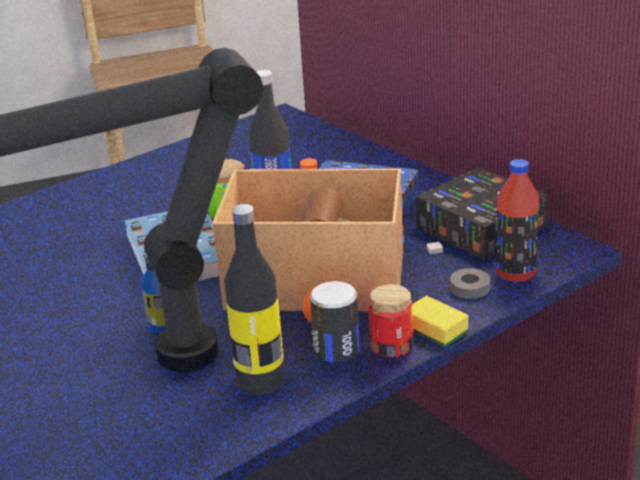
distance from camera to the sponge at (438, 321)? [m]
1.77 metres
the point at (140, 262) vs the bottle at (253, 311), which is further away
The point at (140, 262)
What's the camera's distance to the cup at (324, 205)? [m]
1.89 metres
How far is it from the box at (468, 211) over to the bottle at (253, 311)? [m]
0.57 metres
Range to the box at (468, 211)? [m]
2.01 metres
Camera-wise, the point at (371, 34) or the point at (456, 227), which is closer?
The point at (456, 227)
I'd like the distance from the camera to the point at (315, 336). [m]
1.73 metres
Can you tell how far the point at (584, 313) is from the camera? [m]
2.22 metres
